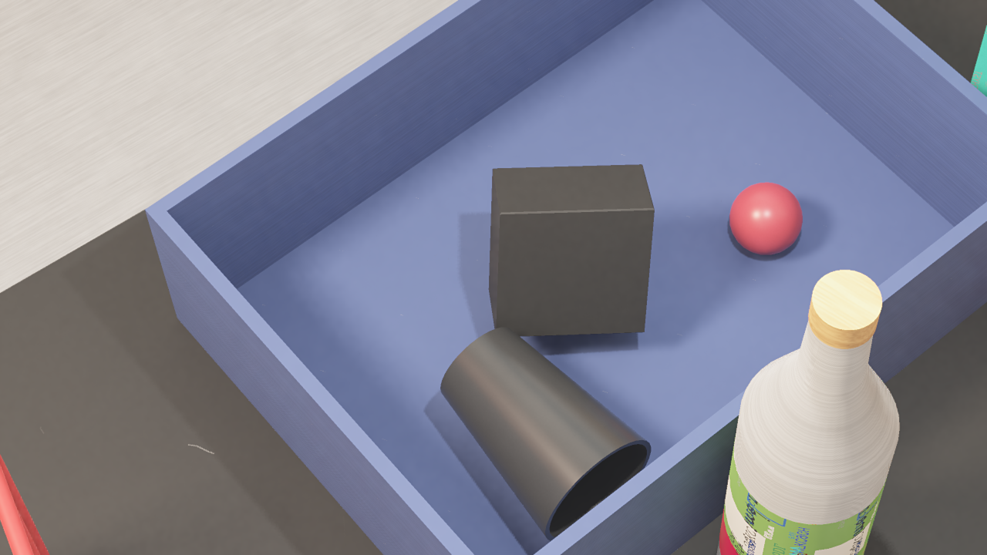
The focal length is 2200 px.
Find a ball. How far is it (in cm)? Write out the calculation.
Pixel: (766, 218)
Opposite edges: (729, 218), (802, 218)
Size in pixels = 802 − 729 = 73 px
Real size ≈ 4.2 cm
Distance from the camera = focal length × real size / size in pixels = 2200 × 4.2 / 73 = 126.6 cm
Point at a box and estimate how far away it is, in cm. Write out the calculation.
Pixel: (570, 249)
Opposite edges: (569, 167), (574, 334)
Size in pixels = √((574 − 569)² + (334 − 167)²) = 167 px
Real size ≈ 9.5 cm
Distance from the camera = focal length × real size / size in pixels = 2200 × 9.5 / 167 = 125.1 cm
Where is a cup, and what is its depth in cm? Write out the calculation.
Pixel: (541, 429)
Opposite edges: (489, 459), (581, 387)
Size in pixels = √((581 − 489)² + (459 − 387)²) = 117 px
Real size ≈ 6.3 cm
Distance from the camera = focal length × real size / size in pixels = 2200 × 6.3 / 117 = 118.5 cm
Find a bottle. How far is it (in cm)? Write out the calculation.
Pixel: (814, 435)
Opposite edges: (740, 405), (898, 430)
Size in pixels = √((898 − 740)² + (430 − 405)²) = 160 px
Real size ≈ 7.5 cm
Distance from the camera = focal length × real size / size in pixels = 2200 × 7.5 / 160 = 103.1 cm
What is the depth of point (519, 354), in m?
1.205
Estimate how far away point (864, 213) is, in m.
1.322
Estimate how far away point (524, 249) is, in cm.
120.8
